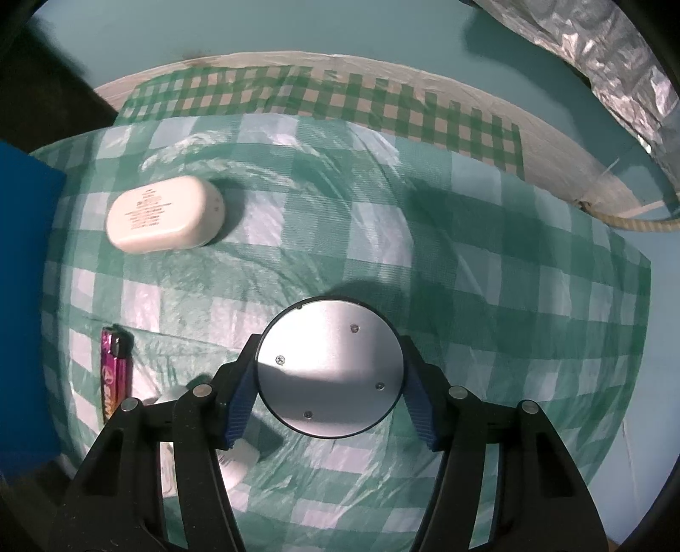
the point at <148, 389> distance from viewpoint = 12.4 cm
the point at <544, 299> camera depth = 12.4 cm
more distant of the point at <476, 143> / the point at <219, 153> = the point at <476, 143>
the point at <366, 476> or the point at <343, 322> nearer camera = the point at <343, 322>
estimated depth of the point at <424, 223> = 12.9 cm
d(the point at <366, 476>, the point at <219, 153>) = 20.9 cm
